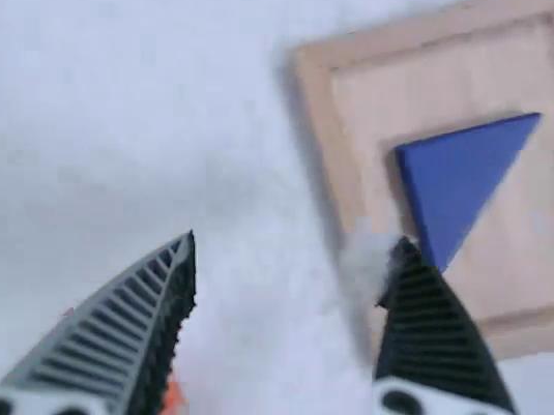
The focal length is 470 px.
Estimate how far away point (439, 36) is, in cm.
15.7
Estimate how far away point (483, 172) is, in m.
0.16
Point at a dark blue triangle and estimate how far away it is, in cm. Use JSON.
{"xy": [454, 171], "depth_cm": 15.8}
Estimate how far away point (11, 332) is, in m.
0.18
